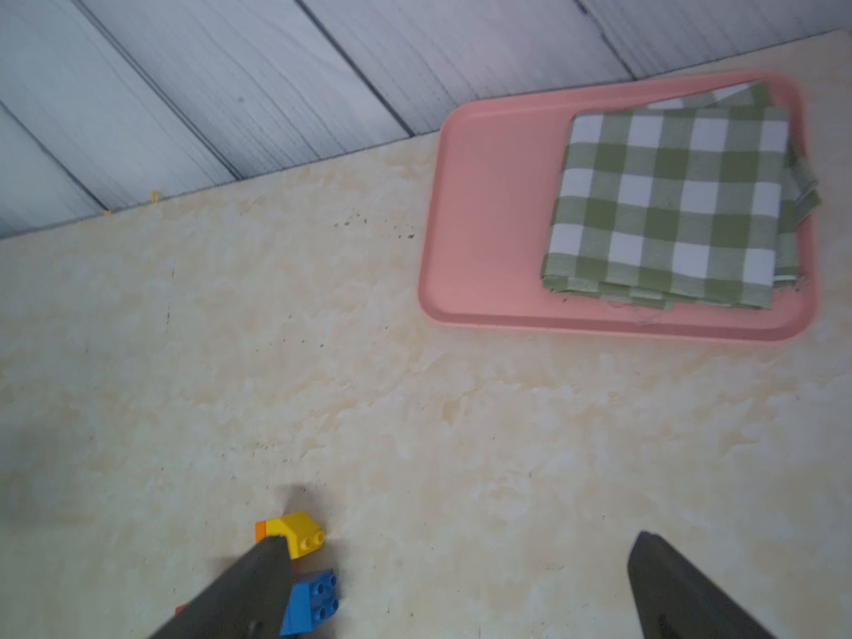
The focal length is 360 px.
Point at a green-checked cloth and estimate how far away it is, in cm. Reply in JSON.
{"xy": [670, 185], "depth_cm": 28.6}
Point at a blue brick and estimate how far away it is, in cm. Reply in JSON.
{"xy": [312, 608], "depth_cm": 27.7}
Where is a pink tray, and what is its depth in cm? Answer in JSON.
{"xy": [504, 138], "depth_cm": 34.6}
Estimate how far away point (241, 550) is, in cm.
33.2
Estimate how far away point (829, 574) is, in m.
0.23
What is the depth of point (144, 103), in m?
0.38
